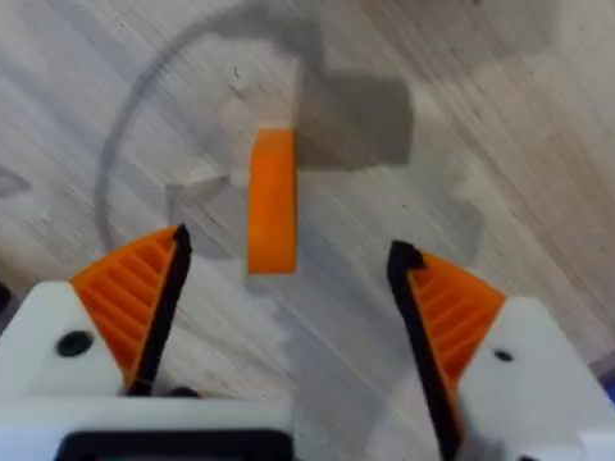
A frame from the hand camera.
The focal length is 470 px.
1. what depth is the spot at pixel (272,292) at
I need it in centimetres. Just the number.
29.7
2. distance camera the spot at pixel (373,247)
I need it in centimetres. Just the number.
28.4
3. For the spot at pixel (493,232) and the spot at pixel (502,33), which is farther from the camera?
spot at pixel (493,232)
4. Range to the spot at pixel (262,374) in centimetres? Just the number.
32.6
